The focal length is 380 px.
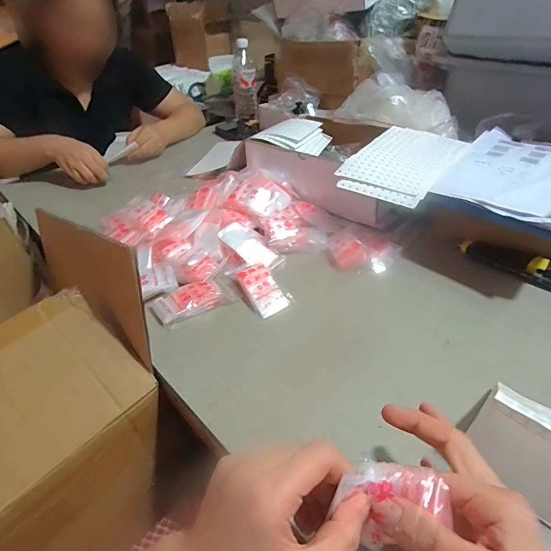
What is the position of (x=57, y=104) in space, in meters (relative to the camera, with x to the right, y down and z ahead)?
(-0.561, -0.441, 0.991)

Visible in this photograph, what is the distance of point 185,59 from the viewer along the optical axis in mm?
1496

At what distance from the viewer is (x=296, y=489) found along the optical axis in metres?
0.22

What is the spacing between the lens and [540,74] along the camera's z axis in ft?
2.23

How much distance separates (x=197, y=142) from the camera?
3.441ft

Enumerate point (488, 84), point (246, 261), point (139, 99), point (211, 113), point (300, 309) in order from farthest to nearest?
point (211, 113) > point (139, 99) > point (488, 84) > point (246, 261) > point (300, 309)

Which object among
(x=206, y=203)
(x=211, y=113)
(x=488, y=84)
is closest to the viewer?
(x=206, y=203)

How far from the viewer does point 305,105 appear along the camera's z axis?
0.95 meters

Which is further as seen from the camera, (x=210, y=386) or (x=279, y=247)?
(x=279, y=247)

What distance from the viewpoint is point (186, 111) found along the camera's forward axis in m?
1.05

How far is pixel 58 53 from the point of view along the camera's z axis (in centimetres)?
90.2

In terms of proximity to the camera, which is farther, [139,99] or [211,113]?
[211,113]

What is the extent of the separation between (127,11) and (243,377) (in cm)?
247.2

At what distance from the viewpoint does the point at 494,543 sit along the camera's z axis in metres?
0.21

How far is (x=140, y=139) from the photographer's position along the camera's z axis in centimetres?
89.6

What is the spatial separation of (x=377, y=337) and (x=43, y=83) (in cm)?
99.5

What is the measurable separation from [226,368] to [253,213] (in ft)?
0.94

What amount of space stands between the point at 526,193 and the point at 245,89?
821 mm

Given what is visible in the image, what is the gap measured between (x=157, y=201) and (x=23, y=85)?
55.5 centimetres

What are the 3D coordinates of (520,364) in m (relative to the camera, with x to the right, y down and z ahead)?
(0.283, 0.103, 0.444)

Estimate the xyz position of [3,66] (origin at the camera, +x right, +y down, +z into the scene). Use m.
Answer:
(-0.609, -0.468, 0.860)

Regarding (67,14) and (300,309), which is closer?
(300,309)

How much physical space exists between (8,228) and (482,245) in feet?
2.41
